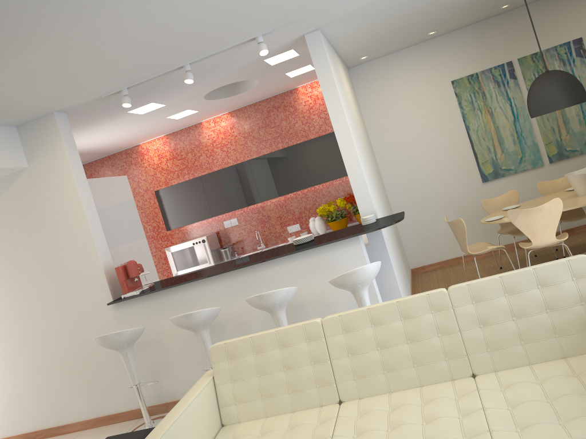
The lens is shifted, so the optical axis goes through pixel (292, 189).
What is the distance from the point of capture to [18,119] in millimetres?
4945

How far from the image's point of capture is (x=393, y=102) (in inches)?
289

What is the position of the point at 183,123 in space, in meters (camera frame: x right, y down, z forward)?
(-1.68, -1.01, 7.76)

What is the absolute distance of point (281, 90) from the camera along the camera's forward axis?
298 inches

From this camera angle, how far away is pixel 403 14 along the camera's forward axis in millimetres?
5472

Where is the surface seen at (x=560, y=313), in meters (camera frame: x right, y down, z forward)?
(1.46, 0.68, 2.76)

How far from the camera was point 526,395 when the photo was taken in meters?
2.48

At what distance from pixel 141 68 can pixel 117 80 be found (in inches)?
11.9

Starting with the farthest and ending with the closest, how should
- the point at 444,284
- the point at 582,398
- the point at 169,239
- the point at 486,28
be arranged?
the point at 169,239 > the point at 486,28 > the point at 444,284 > the point at 582,398

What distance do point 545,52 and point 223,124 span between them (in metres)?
4.71

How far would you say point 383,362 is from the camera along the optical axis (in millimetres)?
2982

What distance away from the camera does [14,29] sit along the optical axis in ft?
10.2

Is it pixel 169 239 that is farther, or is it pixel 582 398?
pixel 169 239

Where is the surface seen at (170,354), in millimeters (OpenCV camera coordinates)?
(-1197, 1614, 4964)

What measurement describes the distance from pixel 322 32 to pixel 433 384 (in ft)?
11.9

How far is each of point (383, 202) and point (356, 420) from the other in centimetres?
383

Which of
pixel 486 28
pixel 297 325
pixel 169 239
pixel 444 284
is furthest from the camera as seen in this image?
pixel 169 239

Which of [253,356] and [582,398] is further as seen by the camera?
[253,356]

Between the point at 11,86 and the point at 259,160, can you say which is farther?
the point at 259,160

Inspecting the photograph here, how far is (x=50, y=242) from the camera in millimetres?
5175

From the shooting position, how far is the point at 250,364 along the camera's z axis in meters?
3.21

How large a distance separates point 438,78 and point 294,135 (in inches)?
88.0

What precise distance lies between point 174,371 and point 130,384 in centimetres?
53
